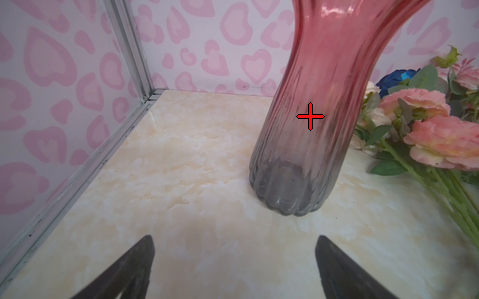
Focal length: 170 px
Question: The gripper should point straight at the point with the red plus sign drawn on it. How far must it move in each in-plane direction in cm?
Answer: right 6.1, up 5.2

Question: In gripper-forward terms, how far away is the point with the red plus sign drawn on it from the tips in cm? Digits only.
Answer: 6.2

